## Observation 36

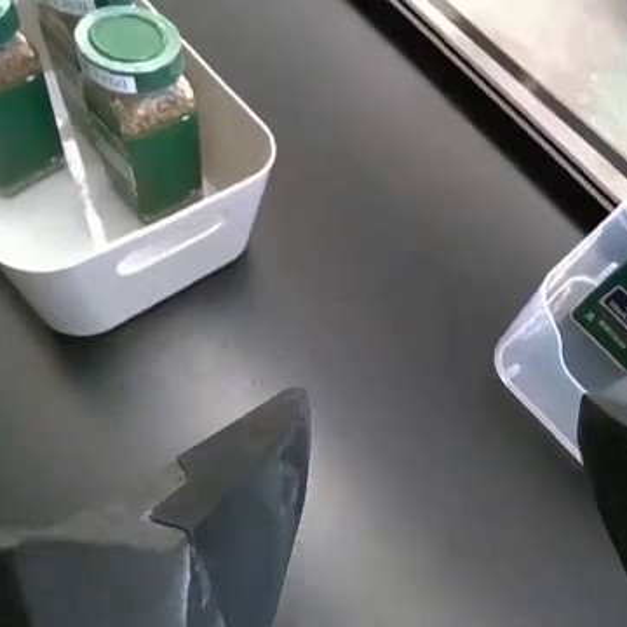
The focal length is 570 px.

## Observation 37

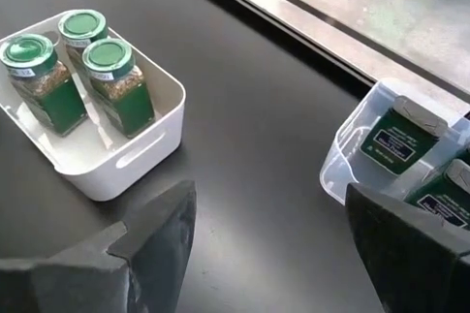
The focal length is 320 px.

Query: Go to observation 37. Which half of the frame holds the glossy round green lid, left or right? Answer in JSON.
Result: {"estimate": "left"}
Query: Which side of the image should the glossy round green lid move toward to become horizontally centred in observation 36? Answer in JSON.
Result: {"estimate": "right"}
